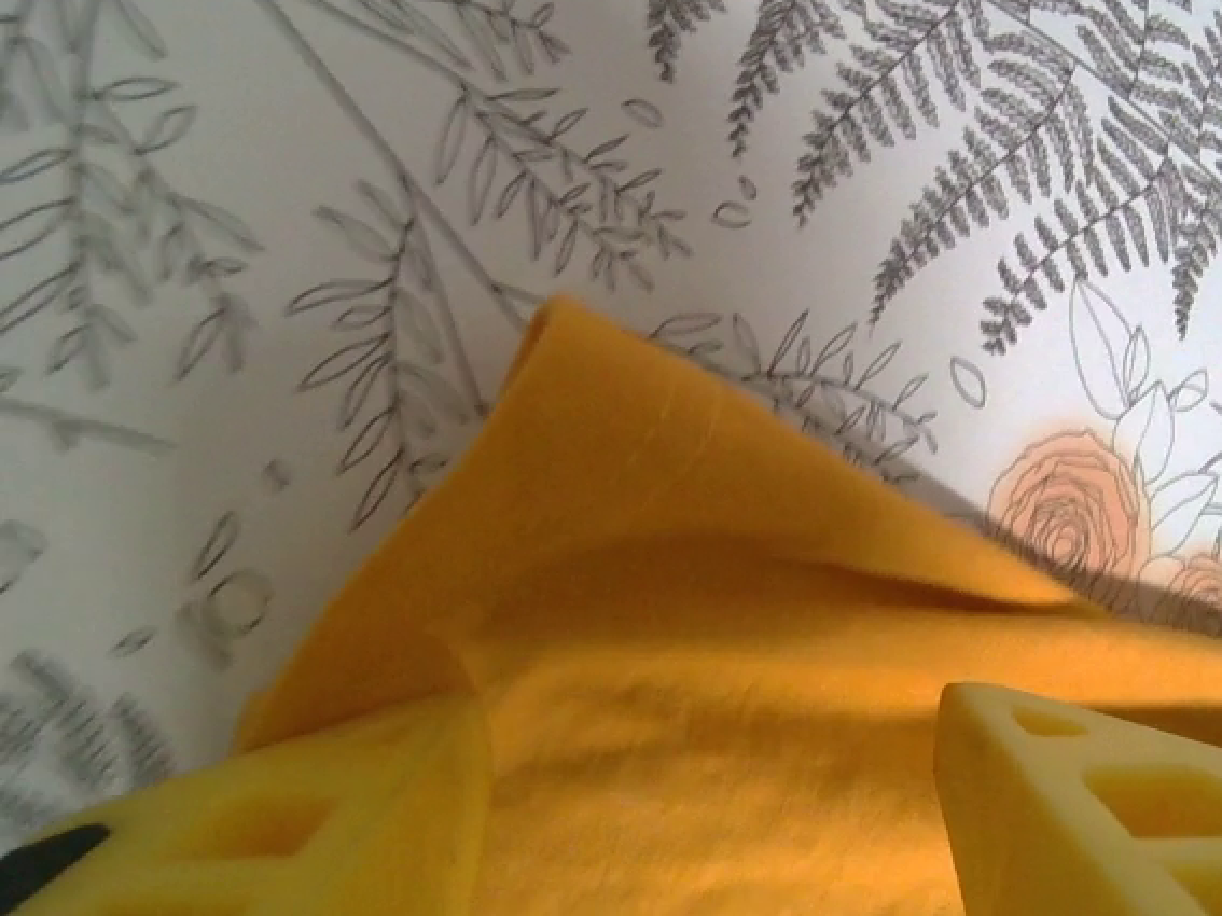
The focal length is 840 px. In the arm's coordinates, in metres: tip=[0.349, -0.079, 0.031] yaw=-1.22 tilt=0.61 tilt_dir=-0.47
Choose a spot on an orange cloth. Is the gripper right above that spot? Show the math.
Orange cloth: pixel (705, 626)
Spot straight below the gripper: (675, 695)
Offset right in the image ≈ 0.003 m
Offset up in the image ≈ 0.008 m
Image right, in the arm's axes = (cos(yaw), sin(yaw)) = (cos(-1.22), sin(-1.22)) = (0.344, -0.939)
Image up, in the arm's axes = (-sin(yaw), cos(yaw)) = (0.939, 0.344)
Move = offset right × image right + offset up × image up = 0.003 × (0.344, -0.939) + 0.008 × (0.939, 0.344) = (0.009, 0.000) m
Goal = tip + move = (0.349, -0.079) + (0.009, 0.000) = (0.358, -0.079) m
Distance to move = √(0.009² + 0.000²) = 0.009 m
Lined up (within 0.02 m)? 0.009 < 0.02, so yes
